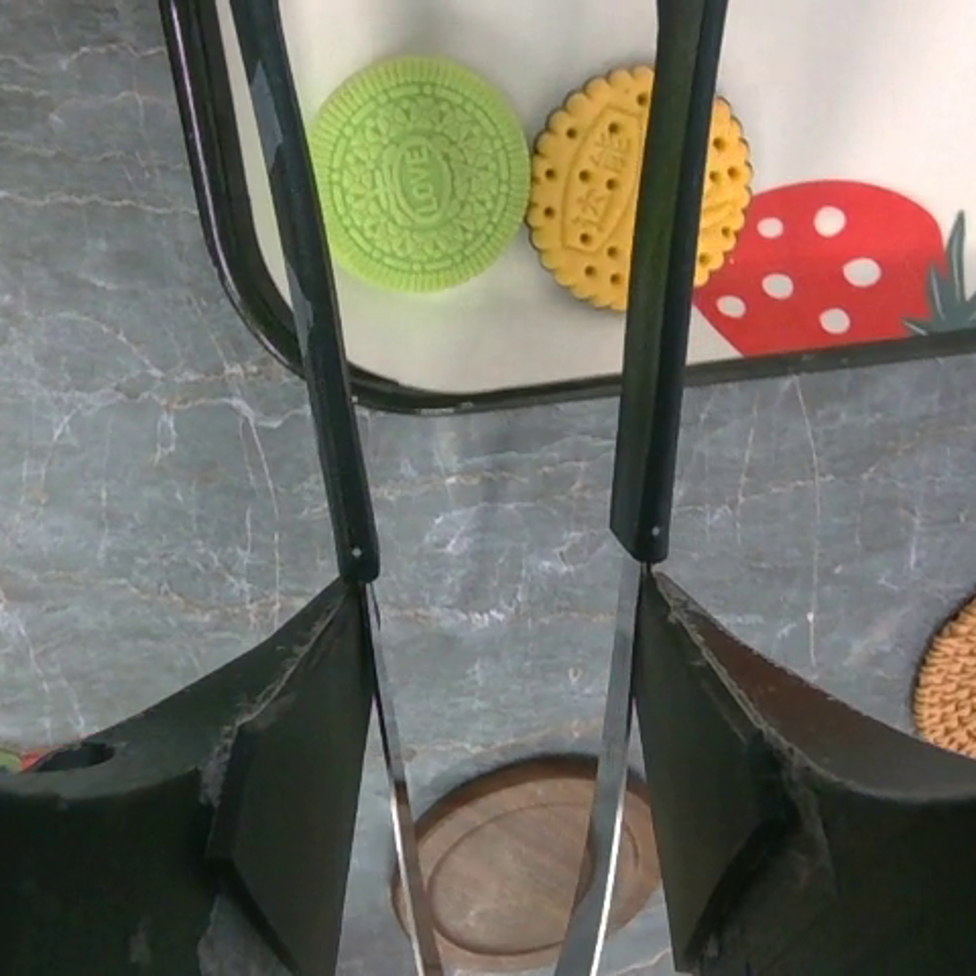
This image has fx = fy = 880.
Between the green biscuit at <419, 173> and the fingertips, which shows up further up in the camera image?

The green biscuit at <419, 173>

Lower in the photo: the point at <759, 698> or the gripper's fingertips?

The point at <759, 698>

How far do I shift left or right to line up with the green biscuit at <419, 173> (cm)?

left by 1.7

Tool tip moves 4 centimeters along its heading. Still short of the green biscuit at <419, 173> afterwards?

Yes

